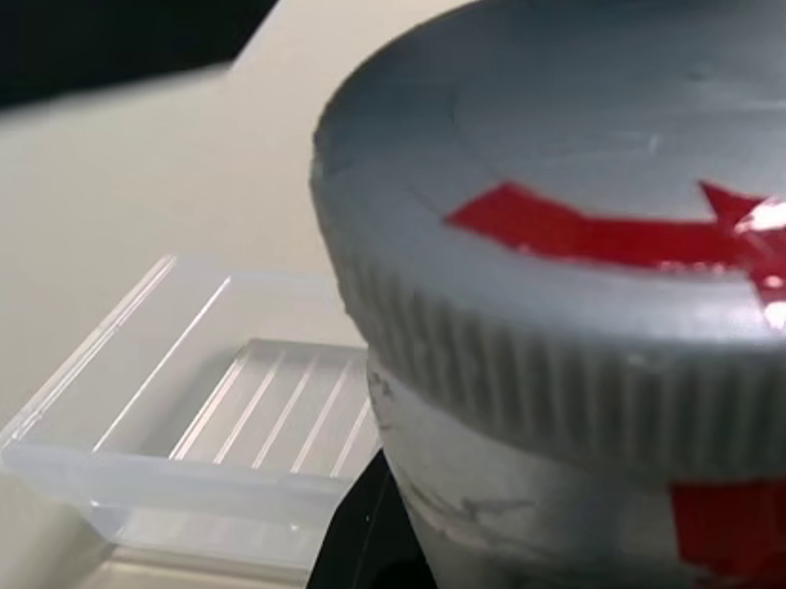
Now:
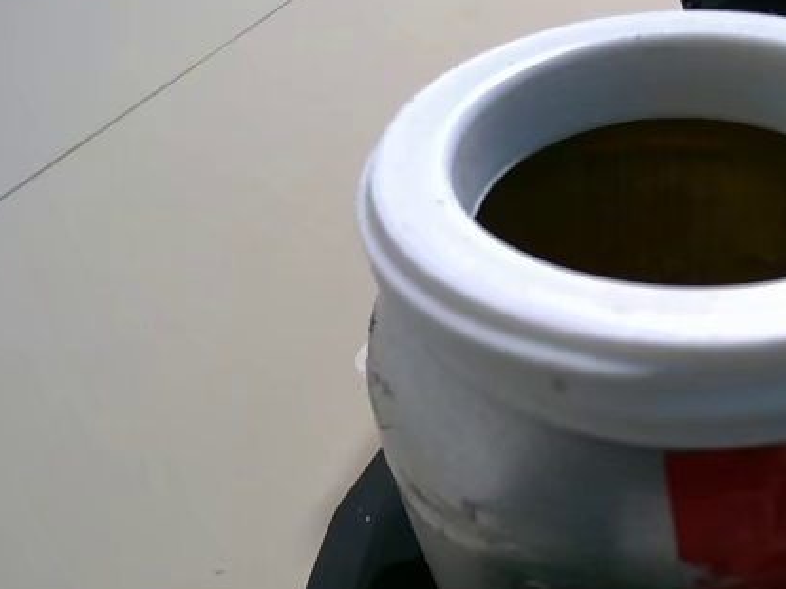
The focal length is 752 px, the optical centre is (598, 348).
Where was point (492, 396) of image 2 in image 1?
moved
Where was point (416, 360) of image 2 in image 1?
moved
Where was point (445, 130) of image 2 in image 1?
moved
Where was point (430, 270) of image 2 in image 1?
moved
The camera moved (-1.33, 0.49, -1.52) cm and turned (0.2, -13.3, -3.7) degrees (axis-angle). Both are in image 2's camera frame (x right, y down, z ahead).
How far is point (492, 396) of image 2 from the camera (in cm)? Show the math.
Same point in image 1: it moved, so can't triangulate
Depth by eye ≈ 5.8 cm
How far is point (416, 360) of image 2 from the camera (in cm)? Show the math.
Same point in image 1: it moved, so can't triangulate
Depth by eye ≈ 6.2 cm
